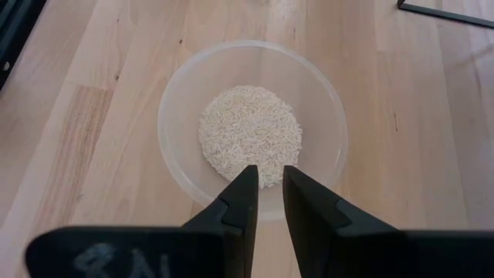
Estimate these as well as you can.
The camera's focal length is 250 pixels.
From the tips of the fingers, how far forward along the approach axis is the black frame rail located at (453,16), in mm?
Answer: 292
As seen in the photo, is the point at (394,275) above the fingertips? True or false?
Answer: false
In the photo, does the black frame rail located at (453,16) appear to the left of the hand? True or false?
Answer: false
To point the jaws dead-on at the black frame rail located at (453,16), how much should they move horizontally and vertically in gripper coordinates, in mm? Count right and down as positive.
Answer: [282, -94]
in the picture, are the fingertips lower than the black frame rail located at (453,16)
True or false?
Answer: true
